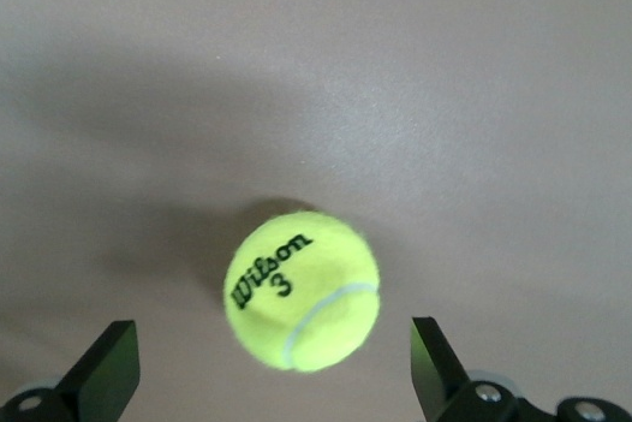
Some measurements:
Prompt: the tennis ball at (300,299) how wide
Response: A gripper closing on the tennis ball at (300,299) needs an opening of about 6.5 cm.

